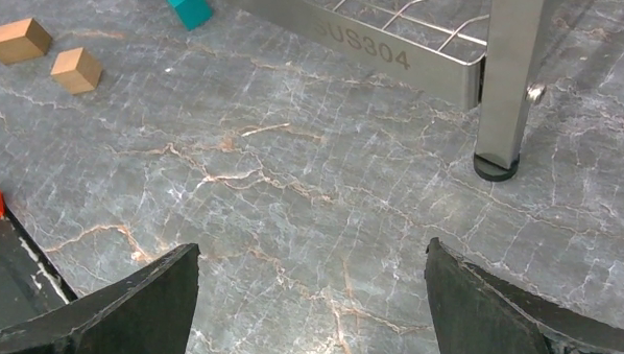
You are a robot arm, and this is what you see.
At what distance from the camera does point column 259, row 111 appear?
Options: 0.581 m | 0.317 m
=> 0.317 m
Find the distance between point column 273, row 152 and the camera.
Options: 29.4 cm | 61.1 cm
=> 29.4 cm
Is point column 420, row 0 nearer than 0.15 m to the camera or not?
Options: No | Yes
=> No
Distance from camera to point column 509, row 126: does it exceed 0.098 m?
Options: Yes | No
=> Yes
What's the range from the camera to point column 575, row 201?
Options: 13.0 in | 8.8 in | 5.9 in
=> 8.8 in
